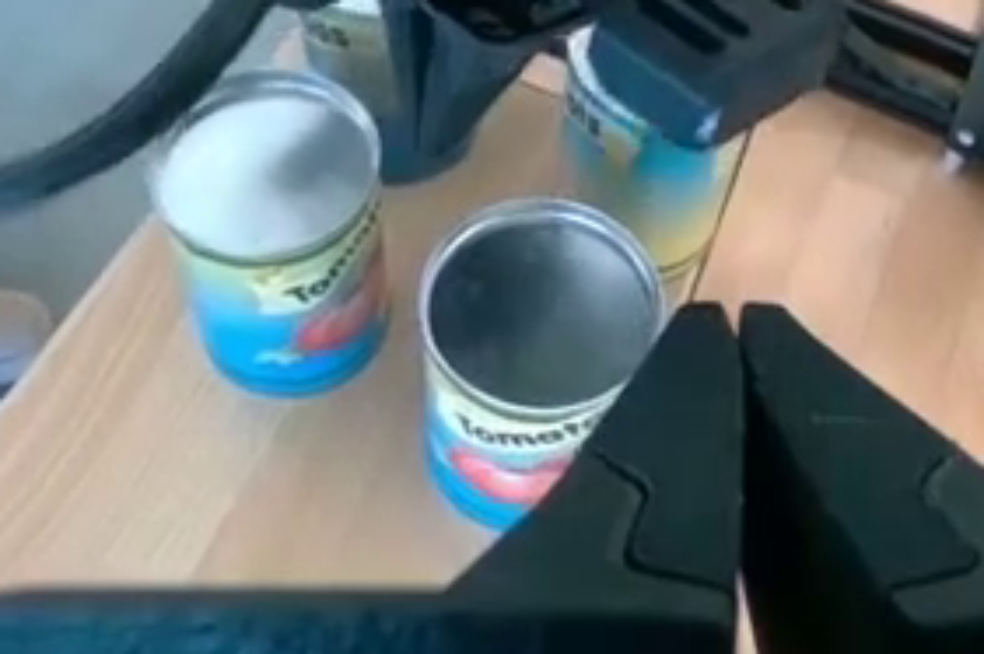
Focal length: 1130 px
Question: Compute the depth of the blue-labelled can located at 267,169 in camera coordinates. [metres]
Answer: 0.324 metres.

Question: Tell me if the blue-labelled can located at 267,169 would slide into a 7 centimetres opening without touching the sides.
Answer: Yes.

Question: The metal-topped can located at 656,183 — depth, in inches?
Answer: 14.7 inches.

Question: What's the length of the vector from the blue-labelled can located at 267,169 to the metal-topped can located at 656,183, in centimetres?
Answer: 12.5 centimetres.

